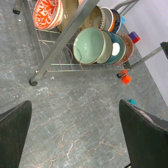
Operator: Please say if the pale green bowl at 88,45 is on the left or right of the tool.
Robot: Right
Operator: What's the approach distance from the fingertips to the pale green bowl at 88,45 in cm?
Robot: 33.7 cm
Operator: Left or right: which way must the jaws travel to line up with the red-patterned bowl at 46,13?
Robot: Left
